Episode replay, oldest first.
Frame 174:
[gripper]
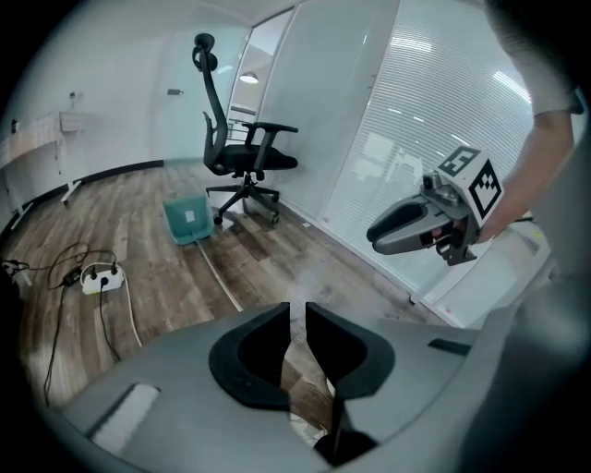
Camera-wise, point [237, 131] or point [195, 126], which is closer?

point [195, 126]

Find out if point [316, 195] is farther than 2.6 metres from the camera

no

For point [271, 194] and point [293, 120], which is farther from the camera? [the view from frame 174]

point [271, 194]

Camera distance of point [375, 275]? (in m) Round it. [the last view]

~0.9 metres

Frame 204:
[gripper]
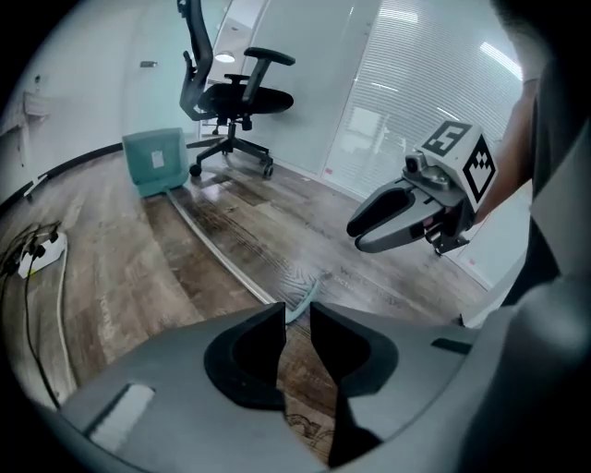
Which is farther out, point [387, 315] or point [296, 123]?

point [296, 123]

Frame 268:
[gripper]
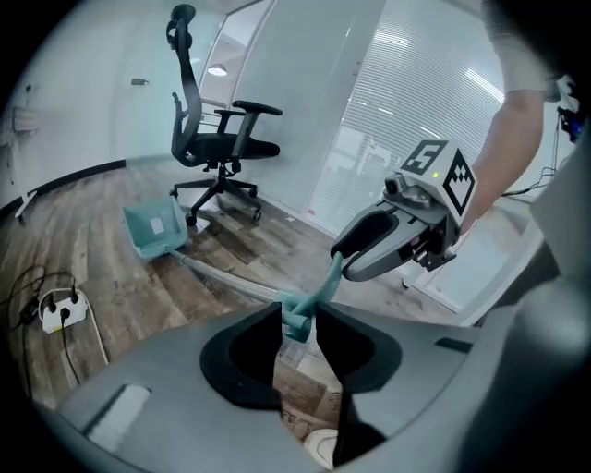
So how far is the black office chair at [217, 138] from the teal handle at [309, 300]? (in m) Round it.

~0.8 metres

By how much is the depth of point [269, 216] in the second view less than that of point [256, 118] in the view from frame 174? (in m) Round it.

0.8 metres

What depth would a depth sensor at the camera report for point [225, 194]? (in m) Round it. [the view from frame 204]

~0.5 metres

